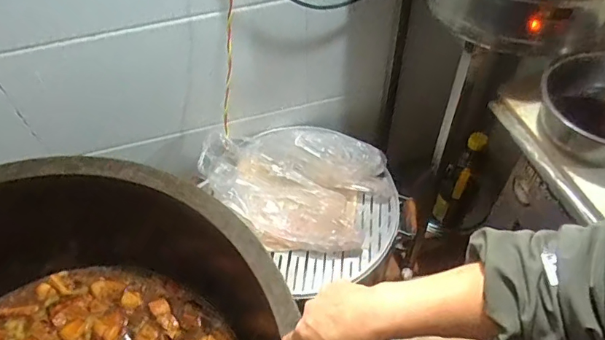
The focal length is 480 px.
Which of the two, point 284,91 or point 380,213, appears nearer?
point 380,213

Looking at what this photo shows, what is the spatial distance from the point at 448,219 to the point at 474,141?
427mm

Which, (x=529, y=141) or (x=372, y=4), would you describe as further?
(x=372, y=4)

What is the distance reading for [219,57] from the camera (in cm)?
101.3

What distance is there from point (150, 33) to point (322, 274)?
60.6cm

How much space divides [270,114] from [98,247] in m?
0.582

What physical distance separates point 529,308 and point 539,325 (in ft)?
0.054

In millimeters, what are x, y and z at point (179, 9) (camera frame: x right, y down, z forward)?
(-237, -309, 933)

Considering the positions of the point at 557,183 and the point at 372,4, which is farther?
the point at 372,4

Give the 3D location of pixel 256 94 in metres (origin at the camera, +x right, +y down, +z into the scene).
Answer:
(-0.124, -0.202, 1.294)

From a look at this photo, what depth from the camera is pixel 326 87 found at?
134.2 centimetres

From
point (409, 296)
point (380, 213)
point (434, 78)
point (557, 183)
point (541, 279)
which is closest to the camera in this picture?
point (541, 279)

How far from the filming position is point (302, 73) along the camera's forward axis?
1.277m

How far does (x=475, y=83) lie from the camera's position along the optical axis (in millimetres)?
938

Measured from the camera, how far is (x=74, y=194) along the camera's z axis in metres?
0.915

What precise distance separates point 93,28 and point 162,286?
521mm

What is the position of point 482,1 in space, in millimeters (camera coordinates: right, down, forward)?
(278, -261, 749)

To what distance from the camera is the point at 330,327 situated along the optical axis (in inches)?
18.25

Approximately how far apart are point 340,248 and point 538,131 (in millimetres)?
448

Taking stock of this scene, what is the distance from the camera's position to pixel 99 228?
96.0cm

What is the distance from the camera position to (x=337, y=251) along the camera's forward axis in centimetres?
103.6

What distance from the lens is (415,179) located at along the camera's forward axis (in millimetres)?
1684

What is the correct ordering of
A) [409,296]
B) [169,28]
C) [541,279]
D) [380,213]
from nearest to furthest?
[541,279] → [409,296] → [169,28] → [380,213]
